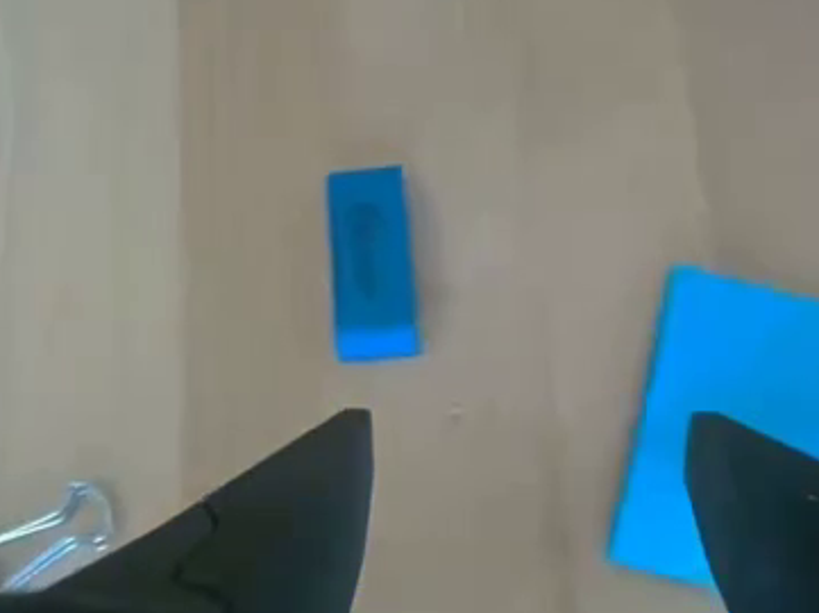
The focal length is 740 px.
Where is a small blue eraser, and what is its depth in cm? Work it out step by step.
Location: (375, 298)
Opposite edges: (362, 169), (379, 359)
Apparent size = √((379 − 362)² + (359 − 169)²) = 191 px
True size ≈ 5.0 cm
Depth = focal length × true size / apparent size = 740 × 5.0 / 191 = 19.4 cm
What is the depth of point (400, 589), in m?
0.18
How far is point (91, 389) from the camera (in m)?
0.19
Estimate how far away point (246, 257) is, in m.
0.19
